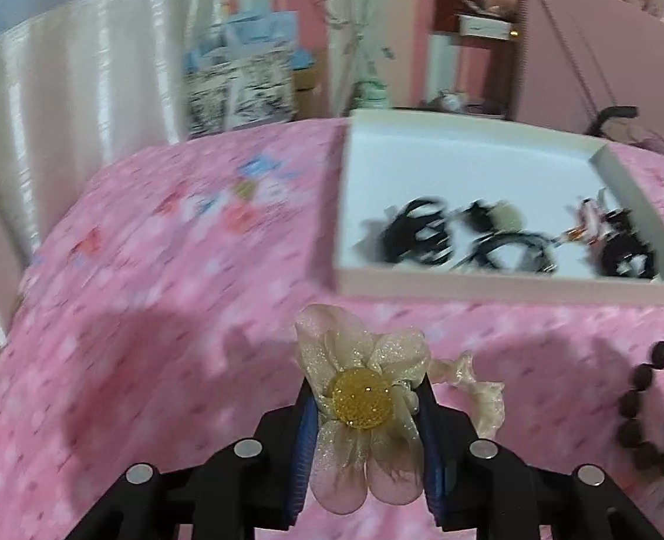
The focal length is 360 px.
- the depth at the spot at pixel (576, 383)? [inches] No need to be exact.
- 8 inches
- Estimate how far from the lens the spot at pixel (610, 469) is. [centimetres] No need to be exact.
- 15 centimetres
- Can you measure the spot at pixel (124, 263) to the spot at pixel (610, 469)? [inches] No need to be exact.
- 15 inches
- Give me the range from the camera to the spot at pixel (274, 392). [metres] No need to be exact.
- 0.20 metres
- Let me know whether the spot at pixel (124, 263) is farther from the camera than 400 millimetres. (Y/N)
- N
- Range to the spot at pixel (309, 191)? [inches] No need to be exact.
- 13 inches
